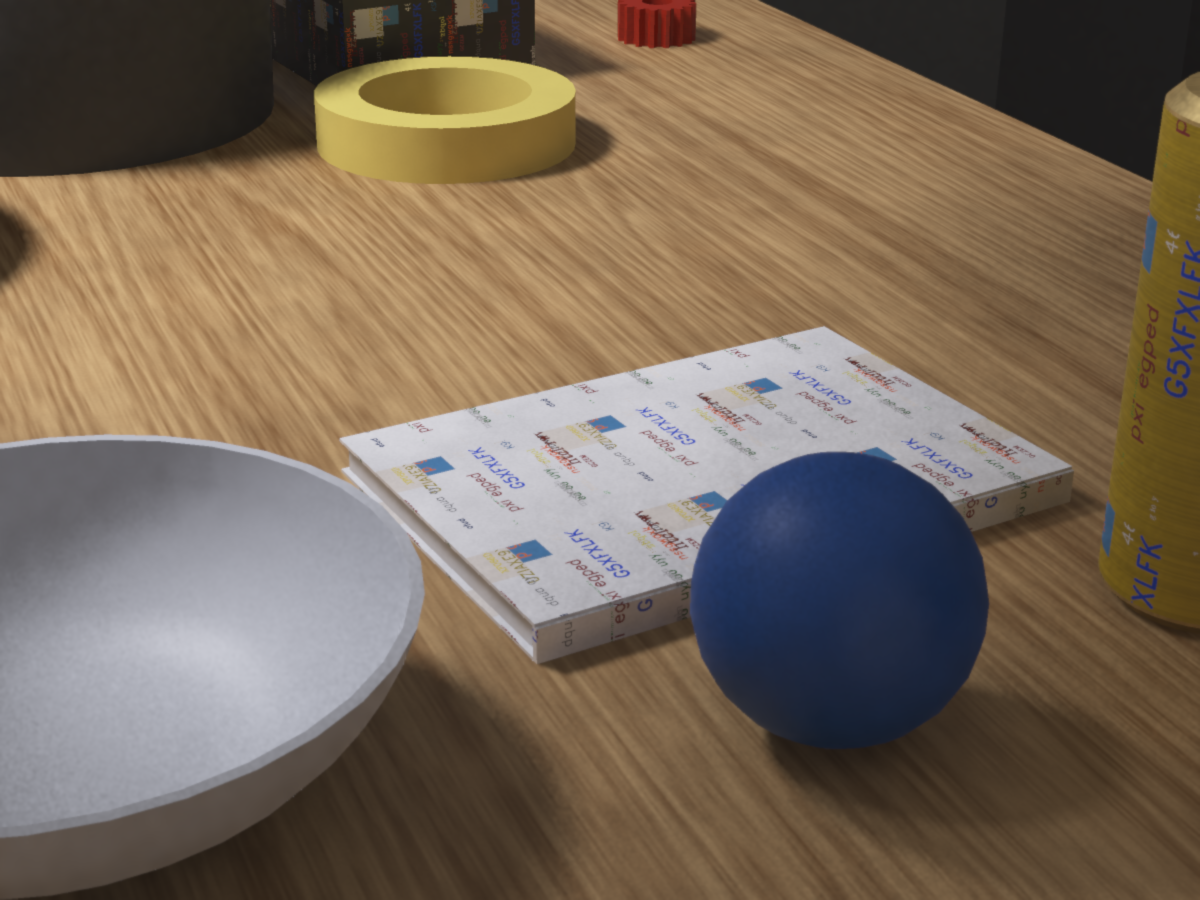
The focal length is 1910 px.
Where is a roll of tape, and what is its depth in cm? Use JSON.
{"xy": [445, 138], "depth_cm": 78.9}
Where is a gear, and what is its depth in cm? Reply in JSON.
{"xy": [656, 22], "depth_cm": 99.7}
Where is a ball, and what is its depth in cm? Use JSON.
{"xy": [839, 600], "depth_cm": 39.8}
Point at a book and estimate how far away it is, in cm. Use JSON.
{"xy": [653, 468], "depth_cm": 53.9}
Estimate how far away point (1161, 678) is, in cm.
46.4
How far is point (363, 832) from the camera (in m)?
0.41
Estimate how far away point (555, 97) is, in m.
0.83
